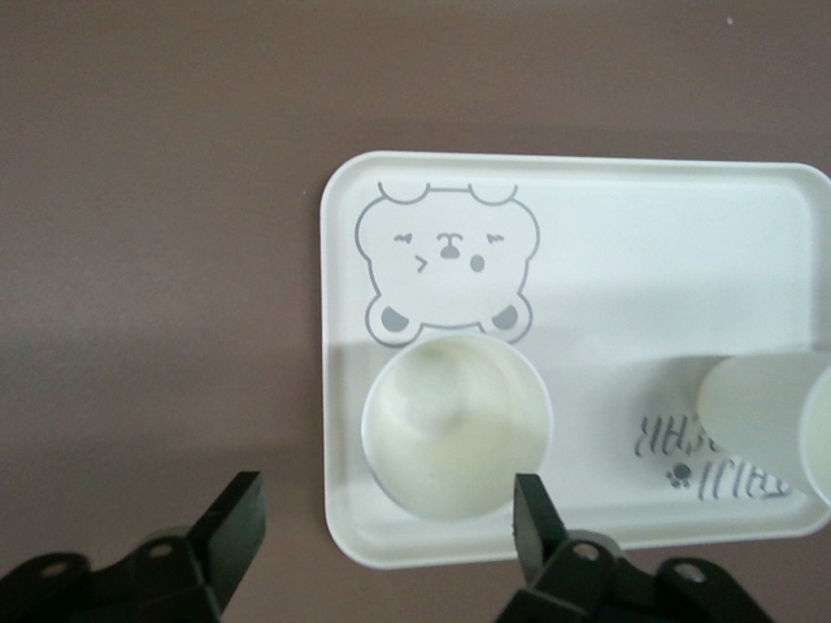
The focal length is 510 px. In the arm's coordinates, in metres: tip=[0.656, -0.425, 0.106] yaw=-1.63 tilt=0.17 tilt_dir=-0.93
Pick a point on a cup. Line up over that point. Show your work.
Cup: pixel (457, 409)
Spot straight below the gripper: (383, 479)
Error right in the image ≈ 0.045 m
Error up in the image ≈ 0.013 m
Image right, in the arm's axes = (cos(yaw), sin(yaw)) = (cos(-1.63), sin(-1.63)) = (-0.059, -0.998)
Image up, in the arm's axes = (-sin(yaw), cos(yaw)) = (0.998, -0.059)
Move = error right × image right + error up × image up = 0.045 × (-0.059, -0.998) + 0.013 × (0.998, -0.059) = (0.010, -0.046) m
Target = tip + move = (0.656, -0.425) + (0.010, -0.046) = (0.666, -0.471) m
Length of the move = √(0.010² + (-0.046)²) = 0.047 m
Lined up before moving (within 0.02 m)? 0.047 ≥ 0.02, so no
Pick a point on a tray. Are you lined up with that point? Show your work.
Tray: pixel (630, 273)
Spot straight below the gripper: (383, 479)
Error right in the image ≈ 0.149 m
Error up in the image ≈ 0.088 m
Image right, in the arm's axes = (cos(yaw), sin(yaw)) = (cos(-1.63), sin(-1.63)) = (-0.059, -0.998)
Image up, in the arm's axes = (-sin(yaw), cos(yaw)) = (0.998, -0.059)
Move = error right × image right + error up × image up = 0.149 × (-0.059, -0.998) + 0.088 × (0.998, -0.059) = (0.079, -0.154) m
Target = tip + move = (0.656, -0.425) + (0.079, -0.154) = (0.735, -0.579) m
Length of the move = √(0.079² + (-0.154)²) = 0.173 m
Lined up (within 0.02 m)? 0.173 ≥ 0.02, so no
